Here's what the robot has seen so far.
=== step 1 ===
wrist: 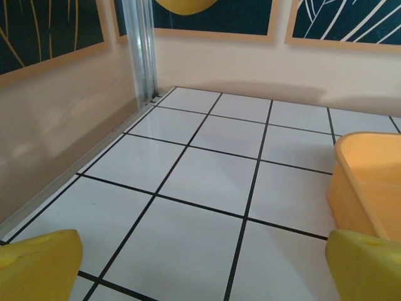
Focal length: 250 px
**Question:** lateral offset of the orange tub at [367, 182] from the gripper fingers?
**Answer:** 188 millimeters to the right.

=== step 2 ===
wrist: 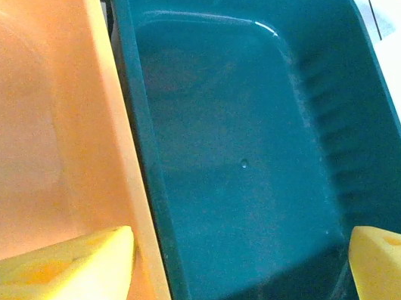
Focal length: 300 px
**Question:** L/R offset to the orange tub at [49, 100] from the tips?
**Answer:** 93 millimeters to the left.

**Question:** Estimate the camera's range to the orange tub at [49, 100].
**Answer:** 145 millimeters.

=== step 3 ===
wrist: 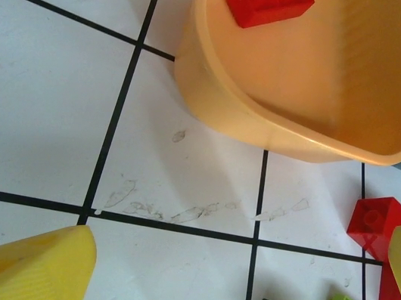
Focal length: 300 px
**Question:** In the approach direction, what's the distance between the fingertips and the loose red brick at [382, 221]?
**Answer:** 91 millimeters.

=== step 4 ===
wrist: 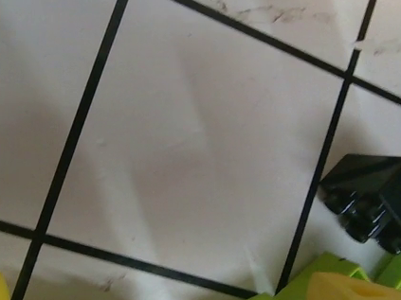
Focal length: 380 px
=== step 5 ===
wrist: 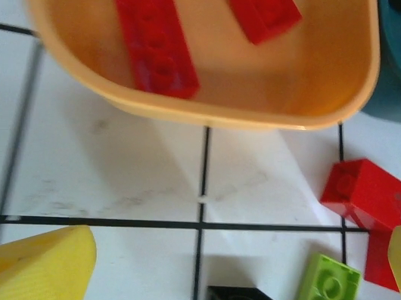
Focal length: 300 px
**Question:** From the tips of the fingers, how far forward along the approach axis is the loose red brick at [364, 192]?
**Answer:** 76 millimeters.

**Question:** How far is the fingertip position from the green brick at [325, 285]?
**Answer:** 116 millimeters.

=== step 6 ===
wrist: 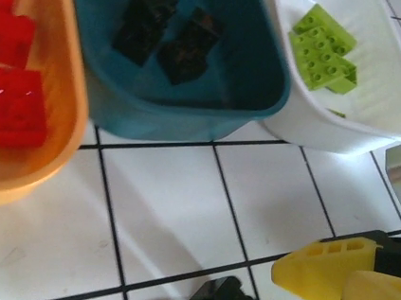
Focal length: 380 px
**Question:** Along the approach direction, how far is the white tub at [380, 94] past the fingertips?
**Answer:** 308 millimeters.

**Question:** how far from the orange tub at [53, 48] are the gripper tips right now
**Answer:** 197 millimeters.

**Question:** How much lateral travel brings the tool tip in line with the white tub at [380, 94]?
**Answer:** 237 millimeters to the right.

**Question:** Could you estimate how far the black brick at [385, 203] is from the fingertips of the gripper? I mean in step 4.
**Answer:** 89 millimeters.

